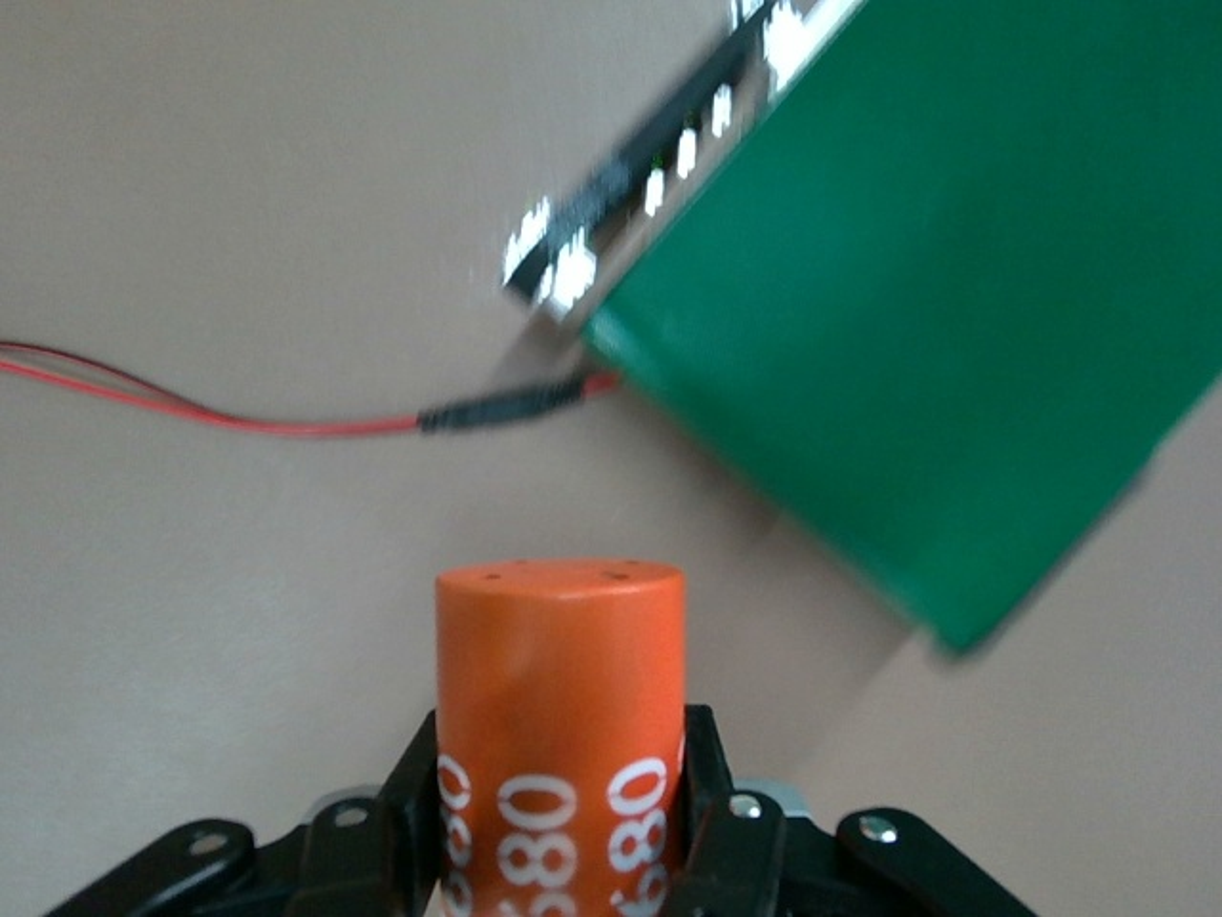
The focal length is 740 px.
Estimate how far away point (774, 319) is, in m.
0.205
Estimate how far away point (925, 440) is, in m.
0.210
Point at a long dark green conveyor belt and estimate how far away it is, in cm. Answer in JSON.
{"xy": [955, 266], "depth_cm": 20.3}
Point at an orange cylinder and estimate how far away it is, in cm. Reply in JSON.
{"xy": [558, 667], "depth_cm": 11.9}
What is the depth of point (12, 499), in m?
0.271
